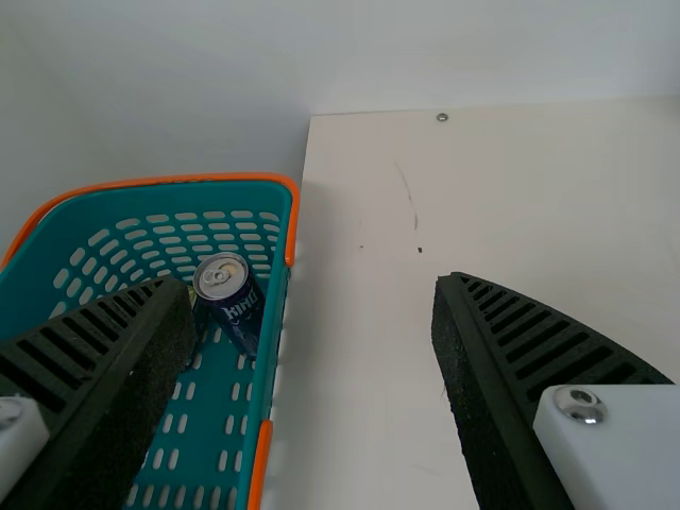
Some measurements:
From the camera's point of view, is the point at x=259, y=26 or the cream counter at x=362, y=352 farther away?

the point at x=259, y=26

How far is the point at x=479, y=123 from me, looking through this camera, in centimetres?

approximately 50.8 centimetres

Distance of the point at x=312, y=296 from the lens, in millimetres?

approximately 392 millimetres

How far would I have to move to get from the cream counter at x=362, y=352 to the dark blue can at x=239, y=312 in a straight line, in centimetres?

approximately 13.1 centimetres

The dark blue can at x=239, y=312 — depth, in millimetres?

approximately 406 millimetres

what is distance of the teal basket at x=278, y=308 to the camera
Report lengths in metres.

approximately 0.347 metres

